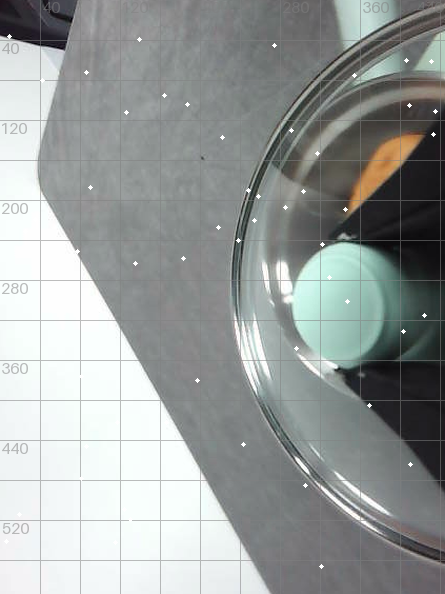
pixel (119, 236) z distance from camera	0.674 meters
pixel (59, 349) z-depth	0.616 meters
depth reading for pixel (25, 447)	0.506 meters
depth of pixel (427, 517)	0.145 meters
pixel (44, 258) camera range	0.725 meters
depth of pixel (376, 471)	0.158 meters
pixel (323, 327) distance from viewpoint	0.111 meters
